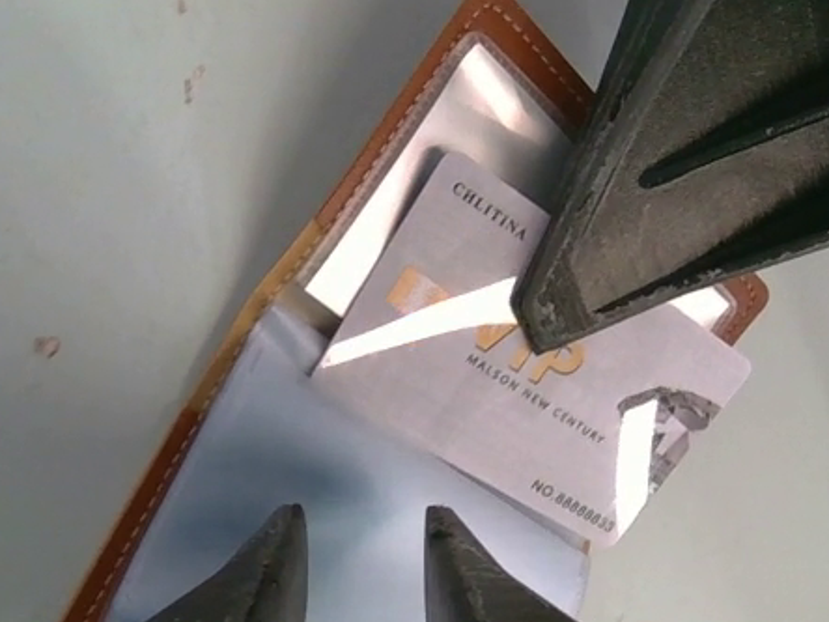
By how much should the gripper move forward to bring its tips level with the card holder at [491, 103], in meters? ~0.067 meters
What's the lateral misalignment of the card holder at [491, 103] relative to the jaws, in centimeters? 2.5 centimeters right
